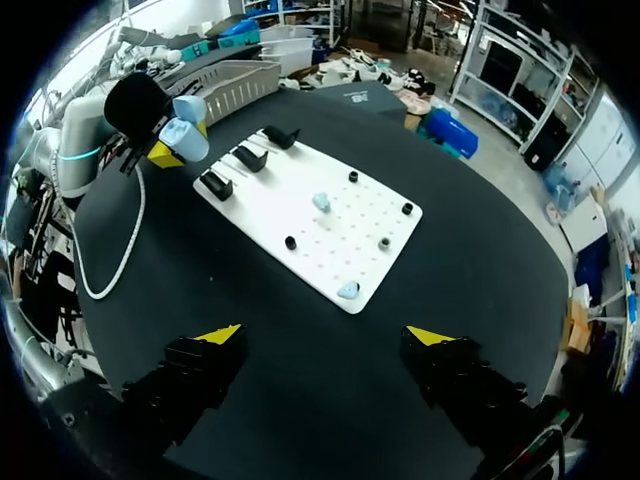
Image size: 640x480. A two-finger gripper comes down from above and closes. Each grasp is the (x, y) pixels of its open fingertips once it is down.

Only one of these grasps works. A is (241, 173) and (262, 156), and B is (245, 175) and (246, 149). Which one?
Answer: A

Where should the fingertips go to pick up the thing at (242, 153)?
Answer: [[230, 162], [278, 166]]

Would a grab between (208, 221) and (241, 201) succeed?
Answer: No

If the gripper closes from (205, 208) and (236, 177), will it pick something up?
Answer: Yes

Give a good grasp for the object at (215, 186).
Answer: [[203, 199], [234, 182]]

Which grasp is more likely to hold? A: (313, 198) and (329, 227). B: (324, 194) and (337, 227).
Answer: A

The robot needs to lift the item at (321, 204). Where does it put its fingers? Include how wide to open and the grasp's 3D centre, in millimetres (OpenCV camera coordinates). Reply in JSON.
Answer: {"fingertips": [[303, 200], [339, 224]], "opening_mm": 52, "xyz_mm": [-4, -44, 235]}

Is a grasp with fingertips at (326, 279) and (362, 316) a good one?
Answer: Yes

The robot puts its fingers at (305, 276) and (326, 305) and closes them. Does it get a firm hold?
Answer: No

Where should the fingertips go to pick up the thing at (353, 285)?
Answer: [[335, 282], [357, 310]]

